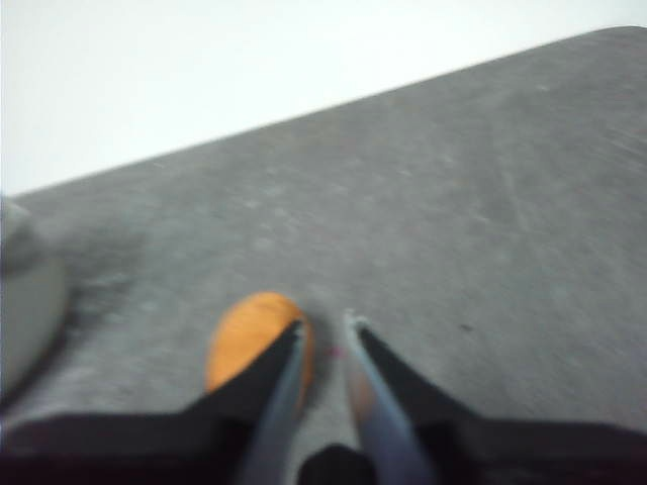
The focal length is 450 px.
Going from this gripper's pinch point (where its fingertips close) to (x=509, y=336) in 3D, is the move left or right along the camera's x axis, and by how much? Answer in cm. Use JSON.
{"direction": "right", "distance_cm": 10.9}

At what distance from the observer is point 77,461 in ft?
0.170

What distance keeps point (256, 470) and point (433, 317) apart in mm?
253

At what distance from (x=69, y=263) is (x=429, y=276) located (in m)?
0.427

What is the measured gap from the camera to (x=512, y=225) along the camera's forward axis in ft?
1.206

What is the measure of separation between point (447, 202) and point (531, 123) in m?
0.167

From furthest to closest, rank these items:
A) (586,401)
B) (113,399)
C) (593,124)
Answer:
(593,124), (113,399), (586,401)

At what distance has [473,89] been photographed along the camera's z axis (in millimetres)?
635

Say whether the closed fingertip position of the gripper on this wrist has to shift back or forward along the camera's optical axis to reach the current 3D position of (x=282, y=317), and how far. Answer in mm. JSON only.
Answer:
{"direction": "forward", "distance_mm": 145}

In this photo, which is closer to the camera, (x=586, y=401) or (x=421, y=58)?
(x=586, y=401)

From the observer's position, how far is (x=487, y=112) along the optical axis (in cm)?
55.7

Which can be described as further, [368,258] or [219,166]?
[219,166]

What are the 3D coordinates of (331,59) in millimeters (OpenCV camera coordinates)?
(-1, -272, 683)

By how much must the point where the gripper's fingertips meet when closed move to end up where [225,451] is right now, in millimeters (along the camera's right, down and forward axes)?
(-13, -1, -79)

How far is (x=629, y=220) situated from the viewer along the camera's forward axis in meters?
0.335

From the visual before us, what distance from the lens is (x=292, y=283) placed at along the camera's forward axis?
0.387m

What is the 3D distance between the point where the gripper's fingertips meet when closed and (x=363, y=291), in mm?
223

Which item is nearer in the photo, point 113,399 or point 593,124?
point 113,399

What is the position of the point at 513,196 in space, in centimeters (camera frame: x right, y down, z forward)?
(15.9, -3.9, 40.0)

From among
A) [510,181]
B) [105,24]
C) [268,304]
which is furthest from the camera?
[105,24]

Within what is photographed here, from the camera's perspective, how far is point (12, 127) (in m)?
0.730

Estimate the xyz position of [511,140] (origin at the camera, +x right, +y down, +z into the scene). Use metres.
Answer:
(0.189, -0.106, 0.483)

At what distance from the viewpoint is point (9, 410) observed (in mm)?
357

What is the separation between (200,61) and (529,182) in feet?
1.661

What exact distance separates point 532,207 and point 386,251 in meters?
0.125

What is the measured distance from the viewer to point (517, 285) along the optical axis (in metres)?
0.315

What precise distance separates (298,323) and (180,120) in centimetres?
69.1
